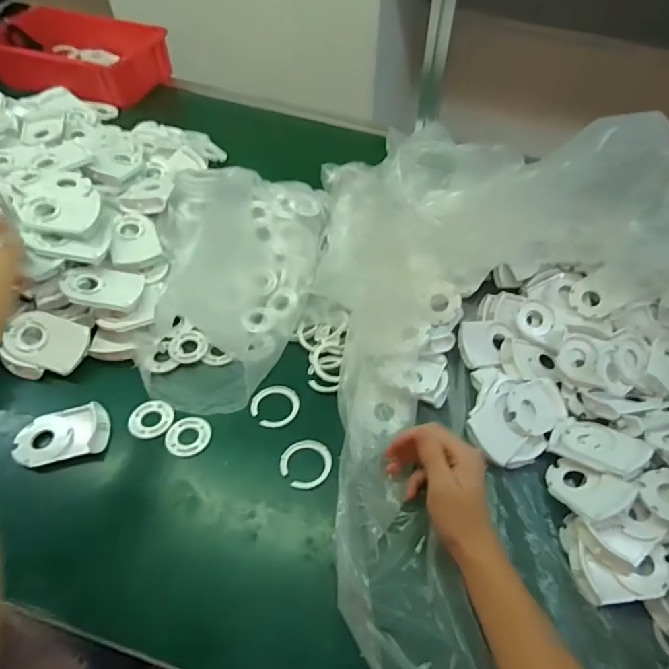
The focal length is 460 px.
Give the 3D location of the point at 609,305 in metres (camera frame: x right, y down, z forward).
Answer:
(0.362, -0.038, 0.571)

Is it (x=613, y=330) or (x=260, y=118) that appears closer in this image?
(x=613, y=330)

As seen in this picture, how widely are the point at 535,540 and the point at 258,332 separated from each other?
38.2 centimetres

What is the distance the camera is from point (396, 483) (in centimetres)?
46.3

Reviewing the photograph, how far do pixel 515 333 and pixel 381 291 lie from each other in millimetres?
182

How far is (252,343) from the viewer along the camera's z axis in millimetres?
579

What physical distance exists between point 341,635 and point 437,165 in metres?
0.555

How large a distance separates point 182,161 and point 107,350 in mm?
351

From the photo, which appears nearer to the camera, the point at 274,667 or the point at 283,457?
the point at 274,667

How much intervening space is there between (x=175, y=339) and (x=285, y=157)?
0.711 metres

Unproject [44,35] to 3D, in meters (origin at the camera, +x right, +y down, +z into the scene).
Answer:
(-0.646, -0.674, 1.142)

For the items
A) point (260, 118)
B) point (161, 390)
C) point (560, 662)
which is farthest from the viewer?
point (260, 118)

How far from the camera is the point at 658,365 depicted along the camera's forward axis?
51.9 centimetres

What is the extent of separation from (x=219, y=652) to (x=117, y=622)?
0.294 feet

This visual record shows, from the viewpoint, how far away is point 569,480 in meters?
0.467

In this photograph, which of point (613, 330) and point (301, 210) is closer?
point (613, 330)

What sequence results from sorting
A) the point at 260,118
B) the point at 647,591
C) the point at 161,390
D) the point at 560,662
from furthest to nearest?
the point at 260,118, the point at 161,390, the point at 647,591, the point at 560,662

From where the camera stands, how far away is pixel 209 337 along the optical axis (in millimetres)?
580

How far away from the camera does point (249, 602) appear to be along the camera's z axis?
41.0cm

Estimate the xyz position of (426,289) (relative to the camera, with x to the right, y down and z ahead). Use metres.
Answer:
(0.119, -0.058, 0.580)

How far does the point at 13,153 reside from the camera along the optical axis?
71.7 centimetres

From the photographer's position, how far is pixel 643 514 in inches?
15.88

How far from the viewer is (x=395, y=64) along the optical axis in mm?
1366
